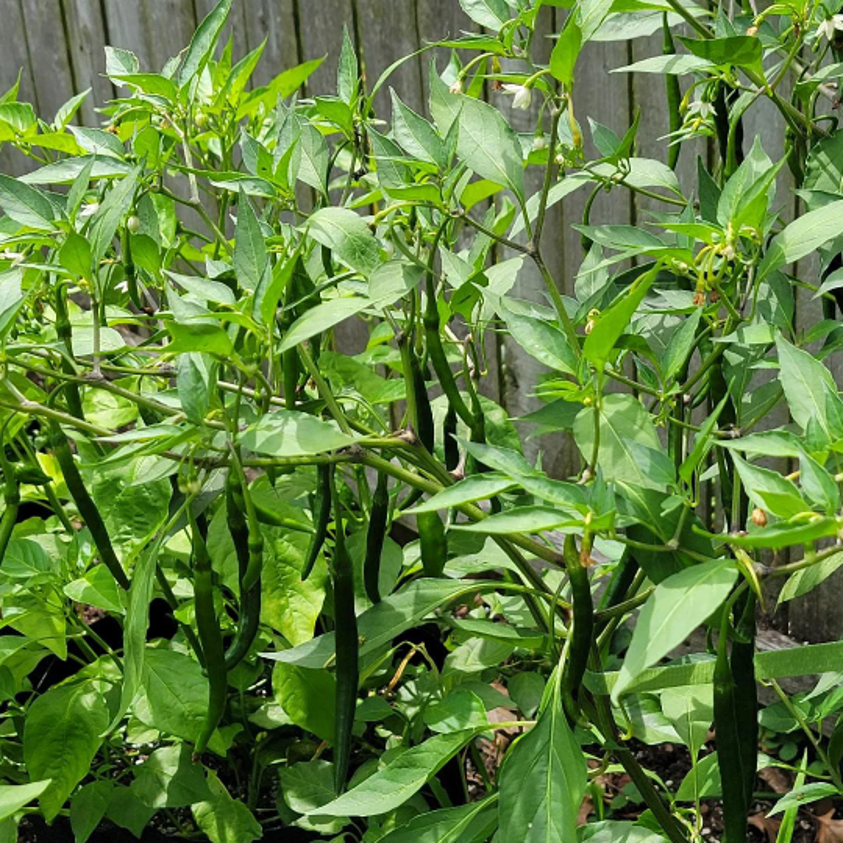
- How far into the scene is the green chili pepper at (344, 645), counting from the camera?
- 32.8 in
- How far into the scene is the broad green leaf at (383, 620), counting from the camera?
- 33.3 in
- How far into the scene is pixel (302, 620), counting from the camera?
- 39.0 in
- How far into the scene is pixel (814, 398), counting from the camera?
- 28.8 in
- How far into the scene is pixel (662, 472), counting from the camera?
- 29.0 in
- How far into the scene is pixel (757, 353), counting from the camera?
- 34.4 in
